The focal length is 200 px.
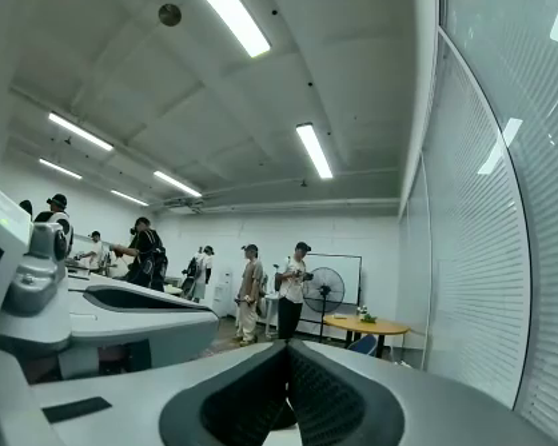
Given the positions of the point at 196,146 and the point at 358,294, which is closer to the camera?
the point at 358,294

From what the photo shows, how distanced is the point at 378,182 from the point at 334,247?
1568 mm

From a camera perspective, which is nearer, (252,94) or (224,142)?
(252,94)

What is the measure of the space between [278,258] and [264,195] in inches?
60.06

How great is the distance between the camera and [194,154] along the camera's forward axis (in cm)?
437.3

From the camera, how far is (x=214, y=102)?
2977mm

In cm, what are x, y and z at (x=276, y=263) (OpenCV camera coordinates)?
(-4.7, 90.6, 441.5)

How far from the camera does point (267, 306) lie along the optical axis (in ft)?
12.471

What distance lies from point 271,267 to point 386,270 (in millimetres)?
2406

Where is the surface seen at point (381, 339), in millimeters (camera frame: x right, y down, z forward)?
(1163, 1315, 1910)

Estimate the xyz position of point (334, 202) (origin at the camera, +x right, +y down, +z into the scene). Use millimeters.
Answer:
(1034, -397, 3703)

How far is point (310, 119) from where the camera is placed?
124.51 inches

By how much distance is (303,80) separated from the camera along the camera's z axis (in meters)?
2.502

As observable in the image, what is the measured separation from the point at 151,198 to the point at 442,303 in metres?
7.287

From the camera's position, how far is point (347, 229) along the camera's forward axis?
396.6 centimetres

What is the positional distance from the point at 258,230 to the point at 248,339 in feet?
8.675

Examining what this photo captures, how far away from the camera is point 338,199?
144.96 inches

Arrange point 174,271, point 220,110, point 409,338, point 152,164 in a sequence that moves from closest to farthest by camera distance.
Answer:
point 409,338 < point 220,110 < point 152,164 < point 174,271

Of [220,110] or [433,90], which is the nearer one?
[433,90]

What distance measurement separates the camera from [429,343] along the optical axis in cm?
106.4

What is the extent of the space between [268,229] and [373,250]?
2.405 meters

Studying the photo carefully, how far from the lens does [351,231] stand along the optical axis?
391.0 centimetres

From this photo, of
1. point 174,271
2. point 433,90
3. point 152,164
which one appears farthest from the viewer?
point 174,271
